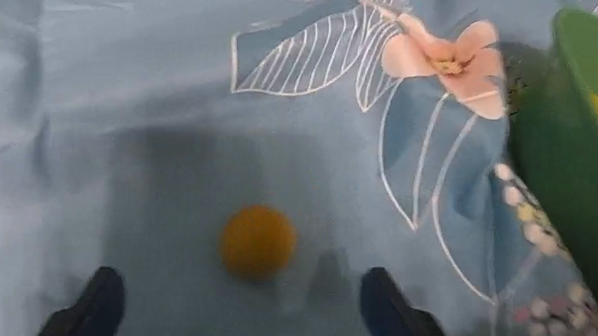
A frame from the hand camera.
Question: the small round yellow-brown ball fruit at (259, 237) how wide
Reply in plain English.
Answer: 0.025 meters

Question: What distance separates the small round yellow-brown ball fruit at (259, 237) from the camera? Reply in plain English.
Answer: The depth is 0.132 meters.

Question: I want to know how far the small round yellow-brown ball fruit at (259, 237) is from the blue flowered cloth at (72, 51). Reply in plain English.
Answer: It comes to 0.136 meters.

